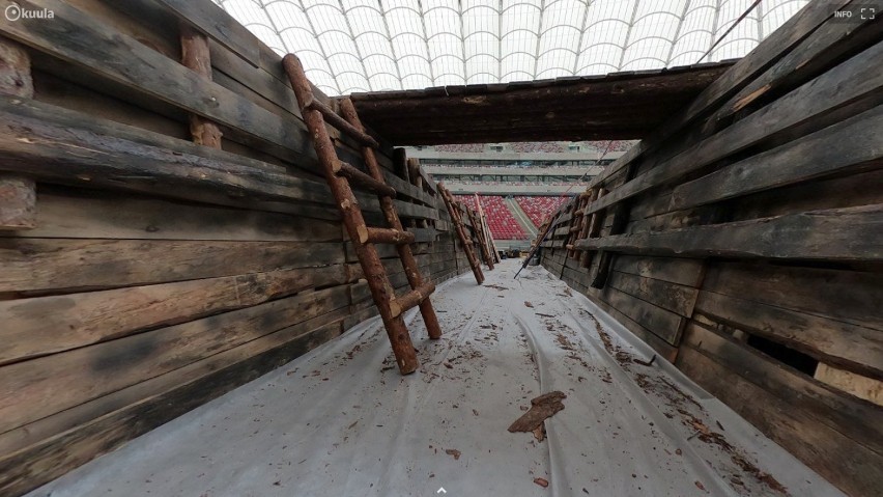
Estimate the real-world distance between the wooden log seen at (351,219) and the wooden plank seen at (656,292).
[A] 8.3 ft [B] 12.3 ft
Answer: A
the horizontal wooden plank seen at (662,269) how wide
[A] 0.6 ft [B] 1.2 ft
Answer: A
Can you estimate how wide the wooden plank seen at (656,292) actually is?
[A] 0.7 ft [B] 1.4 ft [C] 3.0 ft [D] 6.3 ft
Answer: A
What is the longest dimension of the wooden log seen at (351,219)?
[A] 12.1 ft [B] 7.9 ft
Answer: B
